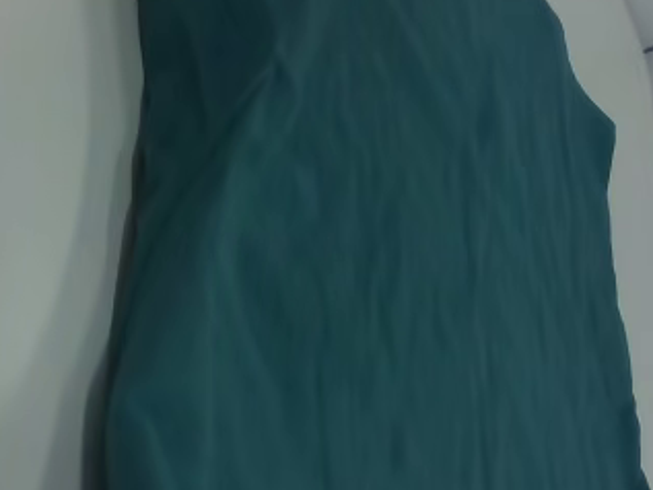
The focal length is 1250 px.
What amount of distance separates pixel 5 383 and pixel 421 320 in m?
0.240

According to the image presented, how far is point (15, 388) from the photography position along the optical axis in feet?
0.746

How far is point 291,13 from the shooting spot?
404mm

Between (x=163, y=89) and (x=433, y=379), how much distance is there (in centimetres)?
18.2

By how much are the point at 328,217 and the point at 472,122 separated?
21.4 cm

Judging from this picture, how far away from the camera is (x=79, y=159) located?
26.8 centimetres

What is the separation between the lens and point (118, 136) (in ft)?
0.941

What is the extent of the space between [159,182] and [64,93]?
32mm

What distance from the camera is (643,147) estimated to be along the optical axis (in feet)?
3.570

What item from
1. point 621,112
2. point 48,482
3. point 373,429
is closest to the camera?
point 48,482

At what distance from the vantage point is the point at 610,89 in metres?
0.997

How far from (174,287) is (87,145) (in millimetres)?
37

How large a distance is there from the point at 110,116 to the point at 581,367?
1.437 ft

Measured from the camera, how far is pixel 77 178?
26.6cm

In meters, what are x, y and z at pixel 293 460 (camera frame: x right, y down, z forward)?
(-0.008, 0.055, 0.320)

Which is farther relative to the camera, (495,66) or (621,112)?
(621,112)

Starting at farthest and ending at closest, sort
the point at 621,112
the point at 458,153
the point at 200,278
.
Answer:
the point at 621,112 → the point at 458,153 → the point at 200,278

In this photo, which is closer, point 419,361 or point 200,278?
point 200,278

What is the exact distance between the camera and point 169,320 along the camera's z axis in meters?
0.266

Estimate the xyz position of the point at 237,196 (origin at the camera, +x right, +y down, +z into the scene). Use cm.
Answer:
(-2.1, -1.1, 29.4)

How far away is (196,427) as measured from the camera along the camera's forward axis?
0.863 feet

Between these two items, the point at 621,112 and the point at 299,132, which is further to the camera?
the point at 621,112

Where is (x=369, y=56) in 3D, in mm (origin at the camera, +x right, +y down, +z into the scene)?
(15, -69, 471)
